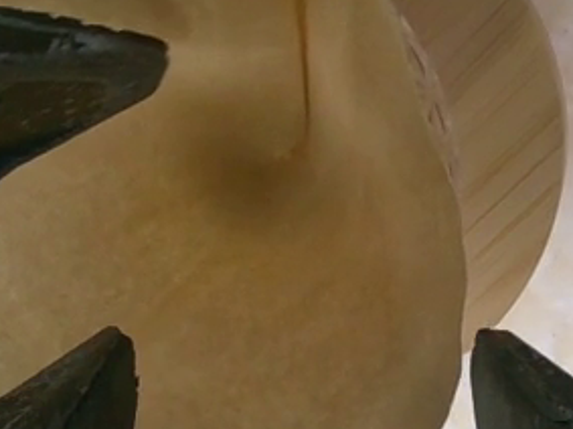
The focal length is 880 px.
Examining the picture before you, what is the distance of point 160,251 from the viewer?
0.560 ft

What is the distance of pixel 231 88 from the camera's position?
0.154m

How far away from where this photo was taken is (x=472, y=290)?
7.24 inches

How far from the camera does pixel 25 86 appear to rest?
10.5 cm

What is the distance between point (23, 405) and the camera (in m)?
0.105

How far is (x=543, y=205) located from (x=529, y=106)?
0.067 feet

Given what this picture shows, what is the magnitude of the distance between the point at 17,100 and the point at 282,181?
66 millimetres

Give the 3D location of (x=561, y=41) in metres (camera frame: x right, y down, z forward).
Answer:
(0.096, -0.060, 0.301)

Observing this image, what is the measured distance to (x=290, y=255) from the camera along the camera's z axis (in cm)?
15.8

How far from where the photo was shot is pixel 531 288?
1.062 feet

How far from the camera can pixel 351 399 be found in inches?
5.33

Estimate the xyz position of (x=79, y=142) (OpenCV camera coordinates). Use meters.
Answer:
(-0.040, -0.014, 0.172)

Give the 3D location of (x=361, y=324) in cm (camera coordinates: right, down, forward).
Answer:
(1.2, 1.8, 14.0)

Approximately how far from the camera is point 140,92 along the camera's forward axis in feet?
0.428
